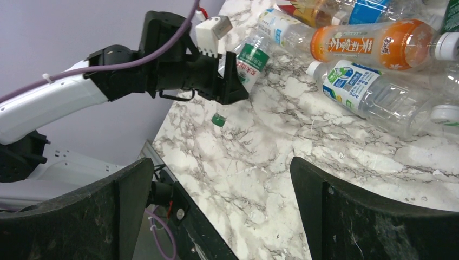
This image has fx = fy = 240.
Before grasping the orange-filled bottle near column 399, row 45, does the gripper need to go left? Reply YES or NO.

NO

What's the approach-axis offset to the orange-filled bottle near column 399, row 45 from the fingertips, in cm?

18.6 centimeters

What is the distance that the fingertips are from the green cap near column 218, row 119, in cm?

43.3 centimeters

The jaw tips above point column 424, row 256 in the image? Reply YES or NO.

YES

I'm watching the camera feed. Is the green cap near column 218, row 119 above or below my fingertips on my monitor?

above

